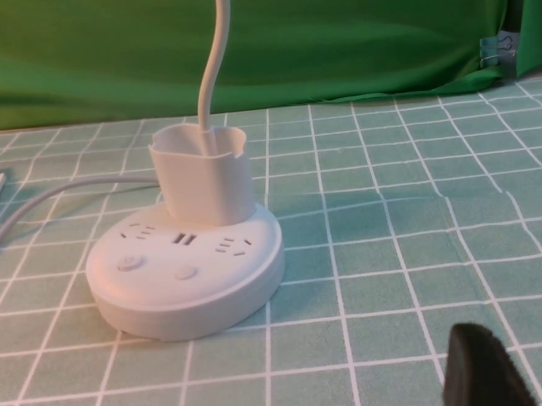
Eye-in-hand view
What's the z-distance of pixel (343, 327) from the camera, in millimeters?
340 mm from the camera.
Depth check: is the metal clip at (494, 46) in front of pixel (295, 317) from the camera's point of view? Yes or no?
no
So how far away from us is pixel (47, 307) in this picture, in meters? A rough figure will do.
It's about 0.39 m away.
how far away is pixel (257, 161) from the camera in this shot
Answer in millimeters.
Maybe 536 mm.
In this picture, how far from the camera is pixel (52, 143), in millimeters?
Its depth is about 618 mm.
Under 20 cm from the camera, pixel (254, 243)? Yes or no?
no
